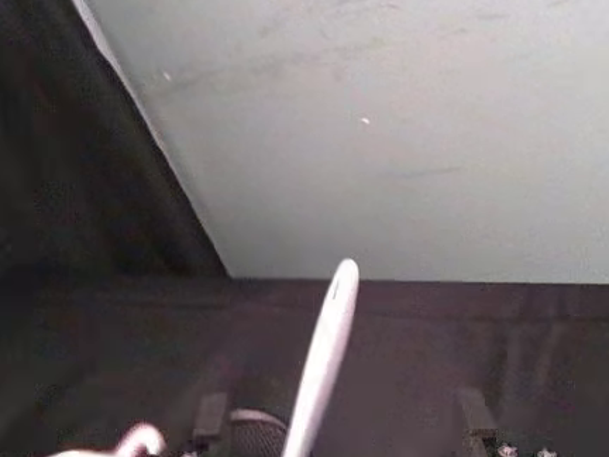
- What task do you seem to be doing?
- Handling a long white utensil-like object
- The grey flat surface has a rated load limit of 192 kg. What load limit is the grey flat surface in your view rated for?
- The grey flat surface is rated for 192 kg.
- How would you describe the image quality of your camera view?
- Slightly blurry and grainy, with dark areas
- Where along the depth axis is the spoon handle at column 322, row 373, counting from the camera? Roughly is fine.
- 8 inches
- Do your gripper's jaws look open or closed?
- They look open, with a wide gap between the two dark jaws.
